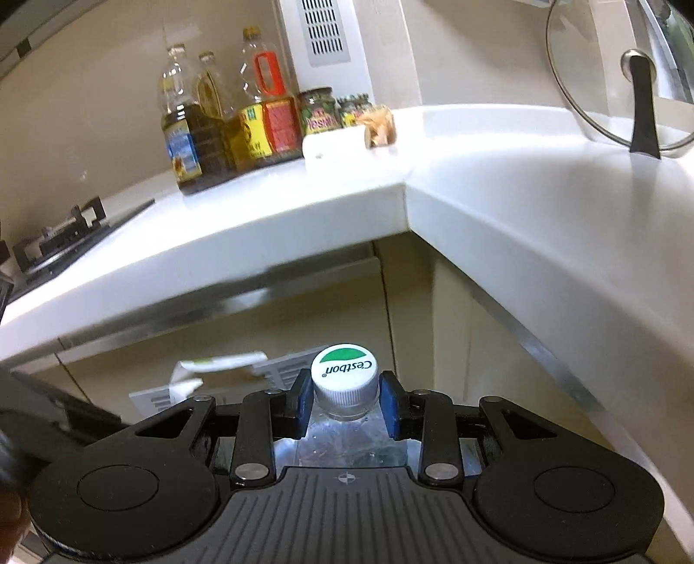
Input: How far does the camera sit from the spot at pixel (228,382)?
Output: Roughly 28.2 cm.
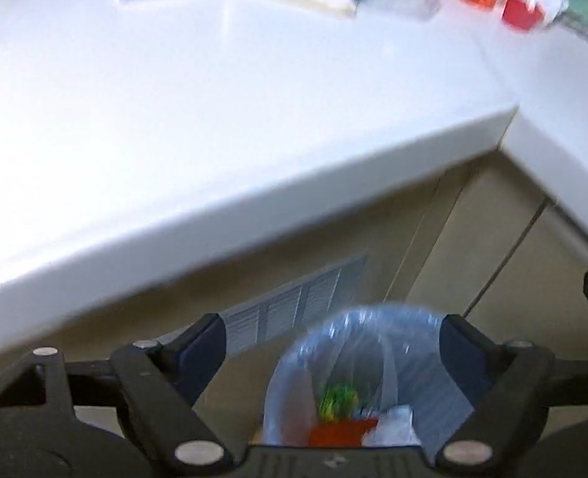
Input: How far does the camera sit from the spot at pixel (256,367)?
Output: Roughly 41.5 cm.
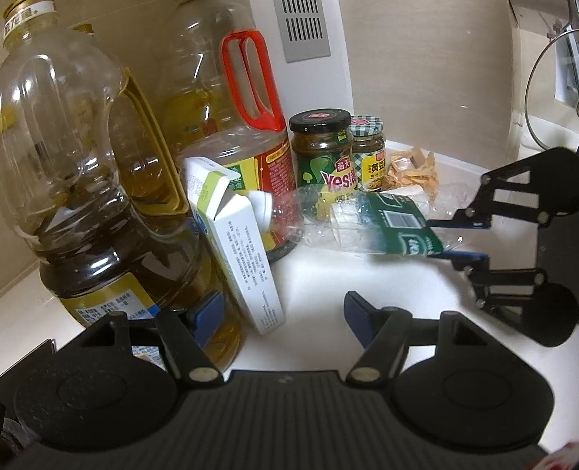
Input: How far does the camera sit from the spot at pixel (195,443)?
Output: Roughly 3.9 cm.
